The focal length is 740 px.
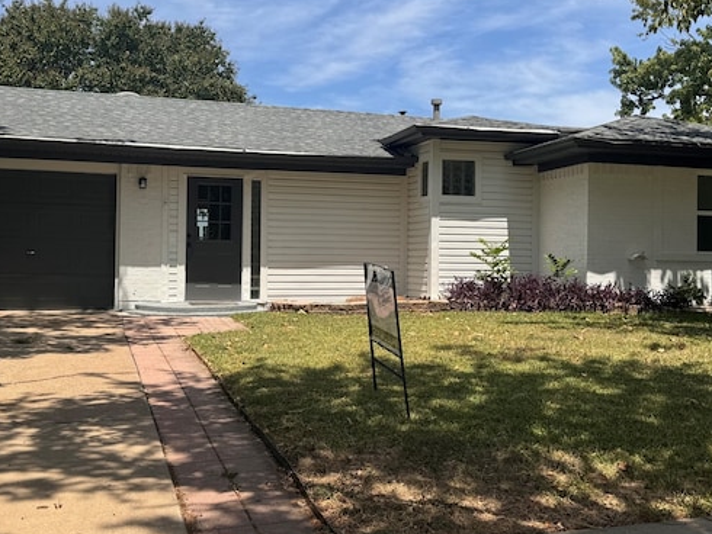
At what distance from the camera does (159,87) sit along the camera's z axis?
42.3 metres

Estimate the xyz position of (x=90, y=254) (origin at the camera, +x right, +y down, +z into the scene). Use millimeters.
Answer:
(-4798, -228, 13643)

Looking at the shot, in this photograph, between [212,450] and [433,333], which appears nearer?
[212,450]

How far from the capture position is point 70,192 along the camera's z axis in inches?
534

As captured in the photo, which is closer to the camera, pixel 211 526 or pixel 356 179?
pixel 211 526

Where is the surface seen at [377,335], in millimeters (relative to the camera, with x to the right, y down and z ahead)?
(175, 568, 6147)

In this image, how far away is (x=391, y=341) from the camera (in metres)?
5.55

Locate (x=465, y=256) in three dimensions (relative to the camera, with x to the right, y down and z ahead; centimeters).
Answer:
(211, -21, 1421)

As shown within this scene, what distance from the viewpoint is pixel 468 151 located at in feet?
46.6

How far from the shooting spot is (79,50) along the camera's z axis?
4093cm

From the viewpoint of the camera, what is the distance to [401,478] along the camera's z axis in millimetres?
4370

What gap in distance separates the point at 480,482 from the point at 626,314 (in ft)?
31.0

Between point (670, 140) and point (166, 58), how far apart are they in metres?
35.5

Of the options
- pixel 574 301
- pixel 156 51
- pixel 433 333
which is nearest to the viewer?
pixel 433 333

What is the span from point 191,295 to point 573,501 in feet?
36.1

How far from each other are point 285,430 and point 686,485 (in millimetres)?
2633

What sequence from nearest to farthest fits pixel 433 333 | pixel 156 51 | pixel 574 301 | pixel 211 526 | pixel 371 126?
pixel 211 526 < pixel 433 333 < pixel 574 301 < pixel 371 126 < pixel 156 51

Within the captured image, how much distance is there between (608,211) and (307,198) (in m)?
5.69

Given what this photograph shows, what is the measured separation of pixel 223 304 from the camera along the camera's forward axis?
13586 millimetres

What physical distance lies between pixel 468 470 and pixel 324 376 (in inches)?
112

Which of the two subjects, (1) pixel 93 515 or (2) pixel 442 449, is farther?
(2) pixel 442 449

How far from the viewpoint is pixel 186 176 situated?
14020 millimetres

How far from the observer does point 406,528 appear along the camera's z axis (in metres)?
3.70
